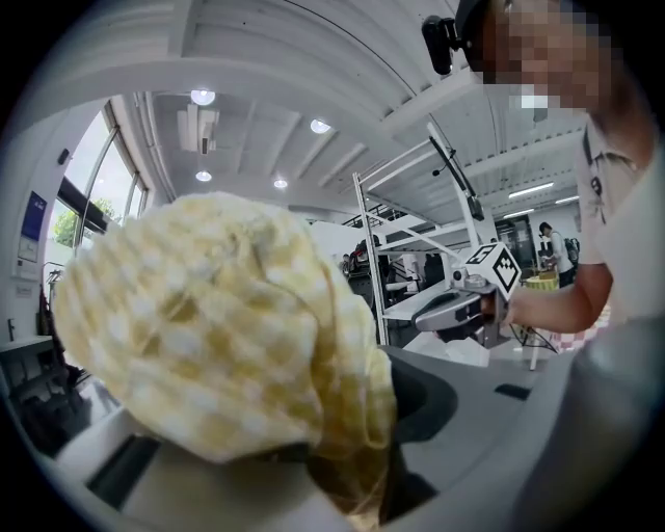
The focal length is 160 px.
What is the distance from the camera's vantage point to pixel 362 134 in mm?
1300

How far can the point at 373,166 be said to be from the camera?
666.1cm

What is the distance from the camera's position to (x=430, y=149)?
0.65 meters

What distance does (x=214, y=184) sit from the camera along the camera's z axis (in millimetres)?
5104

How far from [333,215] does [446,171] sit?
326.72 inches

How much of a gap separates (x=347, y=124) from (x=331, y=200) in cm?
771.0

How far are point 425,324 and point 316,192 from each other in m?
8.77

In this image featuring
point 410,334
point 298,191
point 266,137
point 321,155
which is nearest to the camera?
point 410,334

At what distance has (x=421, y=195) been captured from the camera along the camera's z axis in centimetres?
119.6

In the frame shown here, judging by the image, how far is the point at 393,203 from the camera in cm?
130.6

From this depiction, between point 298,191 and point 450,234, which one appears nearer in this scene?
point 450,234

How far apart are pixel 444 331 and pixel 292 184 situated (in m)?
8.45

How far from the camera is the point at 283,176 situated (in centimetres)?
669.9

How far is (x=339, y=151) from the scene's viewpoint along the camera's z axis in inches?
215.67

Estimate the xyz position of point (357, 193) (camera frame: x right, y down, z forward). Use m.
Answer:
(0.162, -0.516, 1.037)

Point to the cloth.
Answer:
[218, 322]

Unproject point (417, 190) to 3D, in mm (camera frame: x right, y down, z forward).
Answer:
(659, -614, 1101)

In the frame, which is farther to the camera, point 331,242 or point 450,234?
point 331,242
